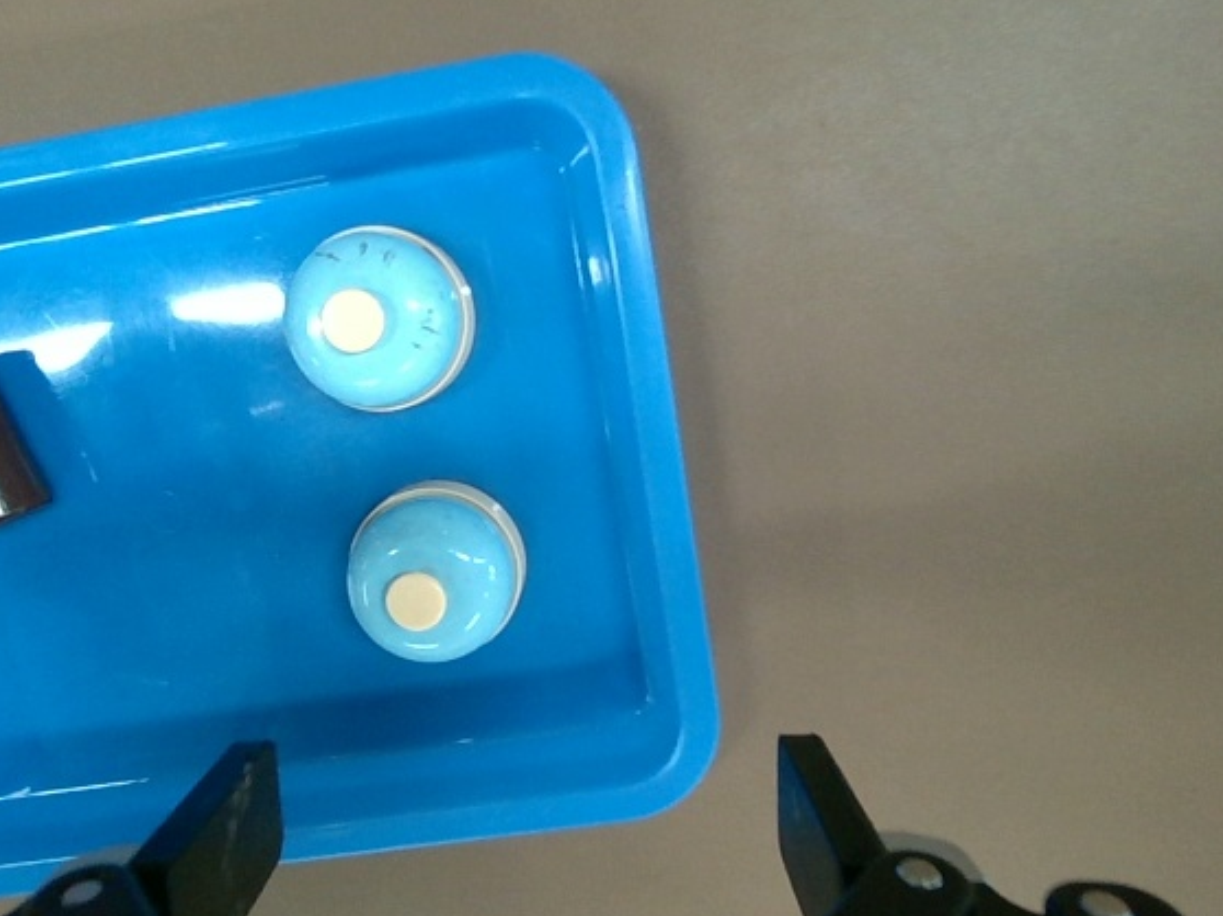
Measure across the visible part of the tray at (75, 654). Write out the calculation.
Real span ≈ 26.2 cm
Opposite edges: (214, 110), (305, 858)
Span in pixels = √((305 − 214)² + (858 − 110)²) = 754 px
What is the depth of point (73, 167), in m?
0.273
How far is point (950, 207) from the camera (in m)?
0.294
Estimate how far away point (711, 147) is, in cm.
29.5
